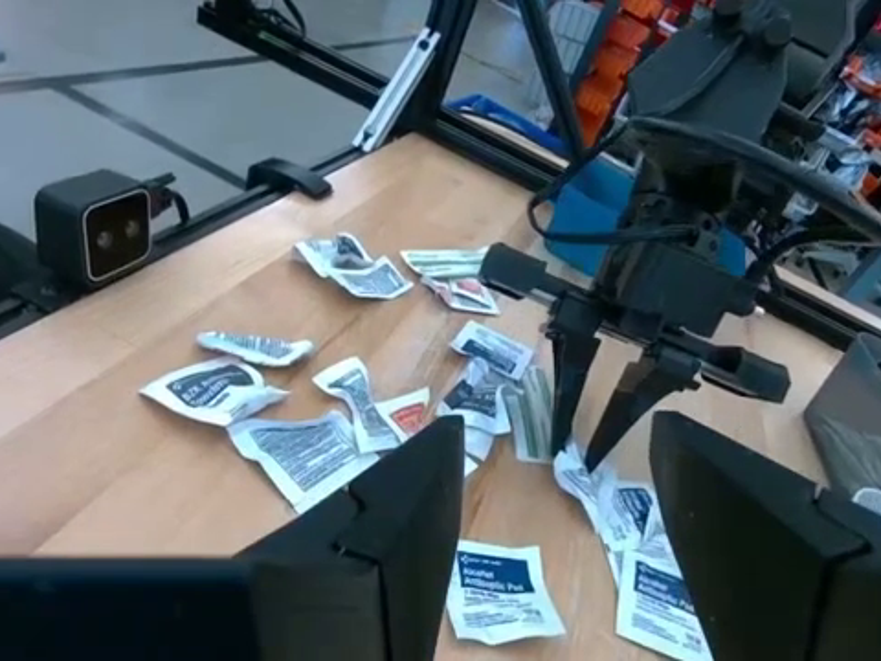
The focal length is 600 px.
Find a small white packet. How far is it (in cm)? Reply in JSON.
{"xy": [268, 351], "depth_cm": 31.9}
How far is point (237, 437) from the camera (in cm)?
27.2
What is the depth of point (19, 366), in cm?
26.1
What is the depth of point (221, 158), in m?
2.015
